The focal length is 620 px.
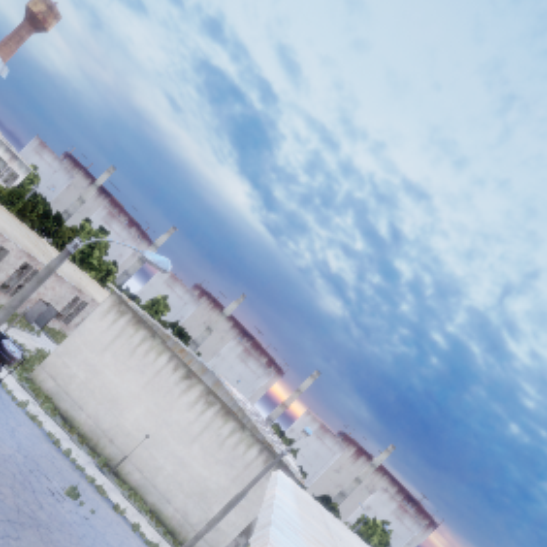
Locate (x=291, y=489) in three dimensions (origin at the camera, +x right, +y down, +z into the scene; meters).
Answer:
(0.51, 6.13, 16.54)

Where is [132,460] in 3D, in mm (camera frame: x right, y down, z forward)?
(-8700, 11710, 36265)

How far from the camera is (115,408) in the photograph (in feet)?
122

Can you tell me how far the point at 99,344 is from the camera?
38.2m

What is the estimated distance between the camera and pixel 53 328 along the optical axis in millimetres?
59419

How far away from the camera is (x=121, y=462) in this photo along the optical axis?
35398 mm

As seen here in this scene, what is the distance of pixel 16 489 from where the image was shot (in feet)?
75.9

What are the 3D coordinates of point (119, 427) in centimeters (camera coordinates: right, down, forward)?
(-960, 976, 3682)

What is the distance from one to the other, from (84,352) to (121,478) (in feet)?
27.4

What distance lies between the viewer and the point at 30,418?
3196 centimetres

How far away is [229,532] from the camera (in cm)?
3504

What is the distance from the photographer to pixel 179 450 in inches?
1433

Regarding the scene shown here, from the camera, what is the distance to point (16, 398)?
106 ft
